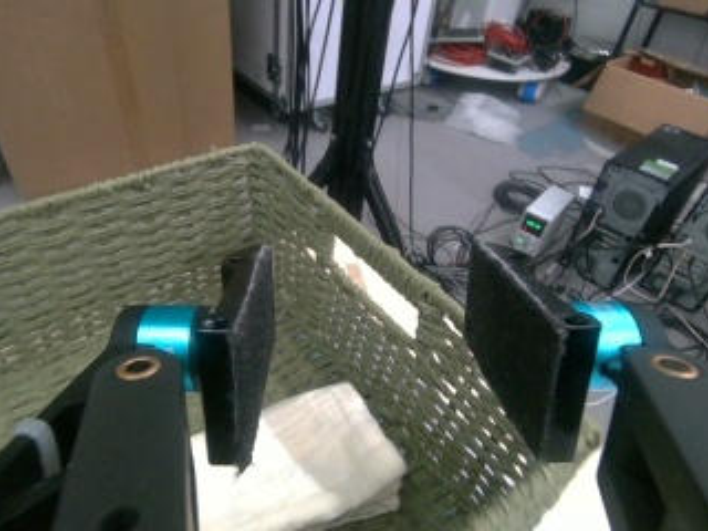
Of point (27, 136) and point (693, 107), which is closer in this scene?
point (27, 136)

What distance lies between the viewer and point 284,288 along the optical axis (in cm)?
36.3

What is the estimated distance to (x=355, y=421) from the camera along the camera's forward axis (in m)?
0.264

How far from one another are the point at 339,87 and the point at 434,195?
30.19 inches

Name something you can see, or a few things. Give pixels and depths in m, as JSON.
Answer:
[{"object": "basket", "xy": [21, 288], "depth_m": 0.268}]

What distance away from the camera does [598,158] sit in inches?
85.54

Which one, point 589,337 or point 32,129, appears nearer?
point 589,337

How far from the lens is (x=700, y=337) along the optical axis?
1.323 m

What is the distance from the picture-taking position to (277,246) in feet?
1.127

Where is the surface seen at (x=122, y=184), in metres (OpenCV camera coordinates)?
(-0.136, -0.048, 0.274)

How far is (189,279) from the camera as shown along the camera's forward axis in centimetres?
34.6

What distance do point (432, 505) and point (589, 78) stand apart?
2917 millimetres

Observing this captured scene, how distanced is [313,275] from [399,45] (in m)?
1.974

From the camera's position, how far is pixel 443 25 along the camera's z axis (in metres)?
2.580

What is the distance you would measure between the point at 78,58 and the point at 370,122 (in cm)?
82.7

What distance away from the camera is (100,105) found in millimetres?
1364

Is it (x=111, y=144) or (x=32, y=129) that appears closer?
(x=32, y=129)

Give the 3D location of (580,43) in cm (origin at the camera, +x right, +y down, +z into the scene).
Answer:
(128.1, -126.2, 279.7)
